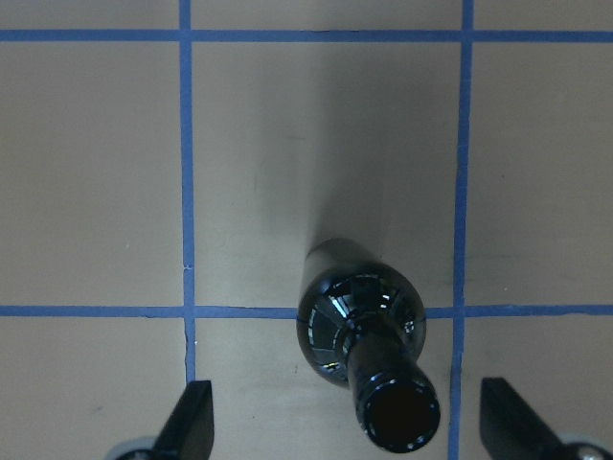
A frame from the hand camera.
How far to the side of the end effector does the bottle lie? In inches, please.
Right: 0.5 inches.

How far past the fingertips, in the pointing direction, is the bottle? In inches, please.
~2.4 inches.

